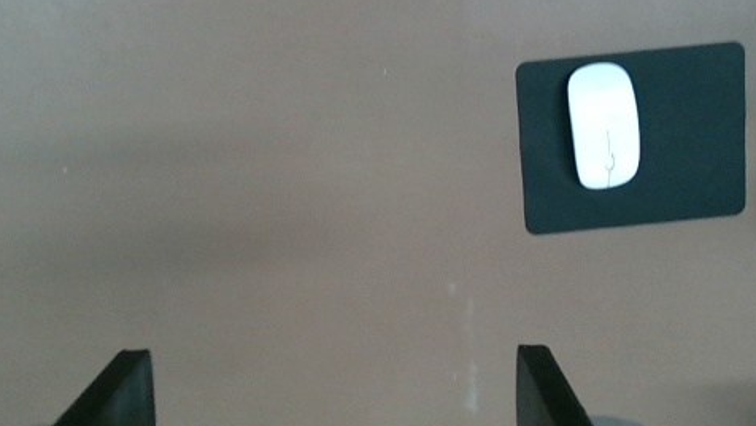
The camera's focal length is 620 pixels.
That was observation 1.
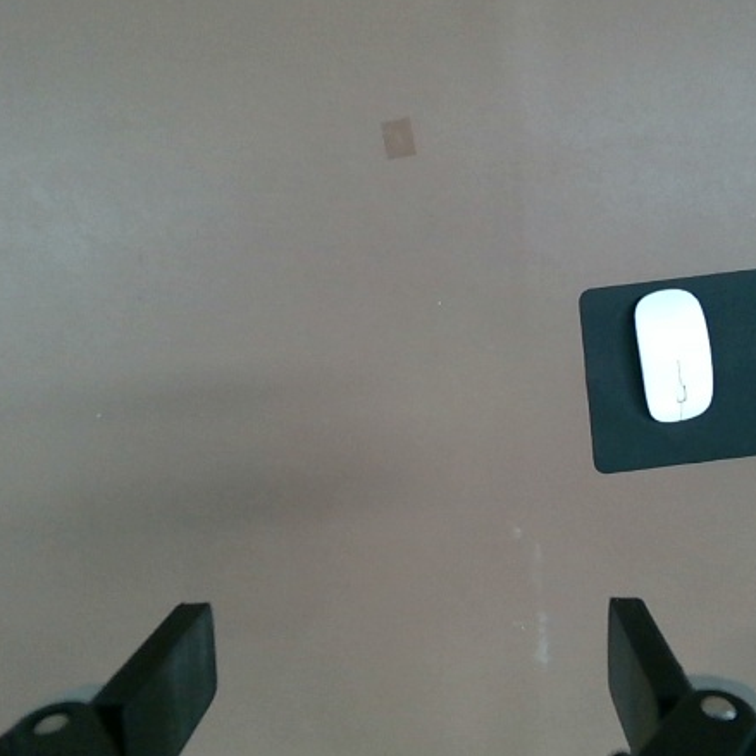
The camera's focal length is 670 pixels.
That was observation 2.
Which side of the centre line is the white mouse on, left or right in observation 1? right
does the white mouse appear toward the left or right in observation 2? right
